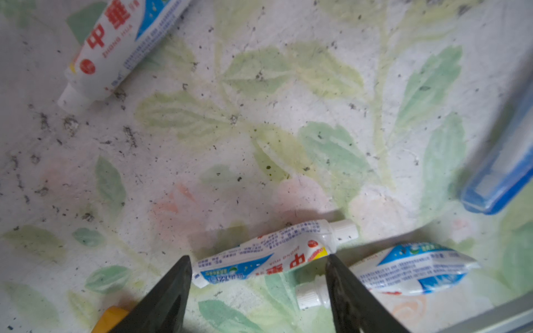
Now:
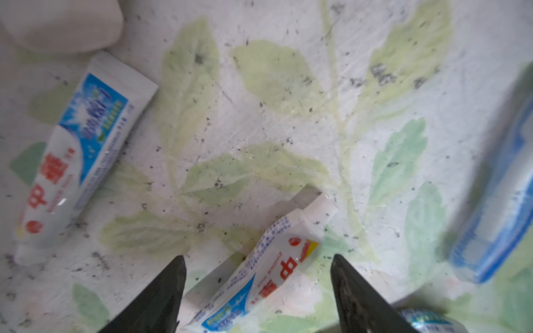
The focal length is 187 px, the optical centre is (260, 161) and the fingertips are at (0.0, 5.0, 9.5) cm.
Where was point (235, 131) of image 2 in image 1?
[286, 25]
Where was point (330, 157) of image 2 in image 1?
[368, 69]
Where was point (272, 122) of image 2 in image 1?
[322, 22]
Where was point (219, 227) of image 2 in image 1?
[250, 122]
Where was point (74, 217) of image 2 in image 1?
[121, 76]
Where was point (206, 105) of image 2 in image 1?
out of view
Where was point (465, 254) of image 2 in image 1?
[478, 188]
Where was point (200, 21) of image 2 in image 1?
out of view
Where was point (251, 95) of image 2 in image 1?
out of view
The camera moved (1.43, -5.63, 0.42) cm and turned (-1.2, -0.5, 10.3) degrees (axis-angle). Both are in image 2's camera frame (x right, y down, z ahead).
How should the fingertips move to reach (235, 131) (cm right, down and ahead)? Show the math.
In image 1: (286, 25)
Lens distortion: small
Corrected for the turn = (286, 25) rotated by (1.2, 0.5, -10.3) degrees = (263, 16)
Parallax in y = 16 − 131 = -115 px
Pixels from centre = 16 − 161 = -145 px
Depth = (focal length × move down − pixels from centre × move ahead) ÷ parallax = (187 × (-5.63) − (-145) × 0.42) ÷ (-115) = (-1052.81 − (-60.9)) ÷ (-115) = -991.91 ÷ (-115) = 8.6 cm
Right of the camera = (x − centre x) × depth ÷ focal length = (235 − 260) × 8.6 ÷ 187 = -1.1 cm
Down from the camera = (y − centre y) × depth ÷ focal length = (131 − 161) × 8.6 ÷ 187 = -1.4 cm
Offset = (right, down, depth) − fingertips = (-1.1, -1.4, 8.6) − (0.0, 5.0, 9.5) = (-1.1, -6.4, -0.9) cm
Between the fingers? no
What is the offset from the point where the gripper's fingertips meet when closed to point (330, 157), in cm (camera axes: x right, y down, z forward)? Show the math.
In image 1: (368, 69)
Lens distortion: small
Corrected for the turn = (368, 69) rotated by (1.2, 0.5, -10.3) degrees = (353, 45)
Parallax in y = 45 − 157 = -112 px
Pixels from centre = 45 − 161 = -116 px
Depth = (focal length × move down − pixels from centre × move ahead) ÷ parallax = (187 × (-5.63) − (-116) × 0.42) ÷ (-112) = (-1052.81 − (-48.72)) ÷ (-112) = -1004.09 ÷ (-112) = 9.0 cm
Right of the camera = (x − centre x) × depth ÷ focal length = (330 − 260) × 9.0 ÷ 187 = 3.4 cm
Down from the camera = (y − centre y) × depth ÷ focal length = (157 − 161) × 9.0 ÷ 187 = -0.2 cm
Offset = (right, down, depth) − fingertips = (3.4, -0.2, 9.0) − (0.0, 5.0, 9.5) = (3.4, -5.2, -0.5) cm
Between the fingers? no
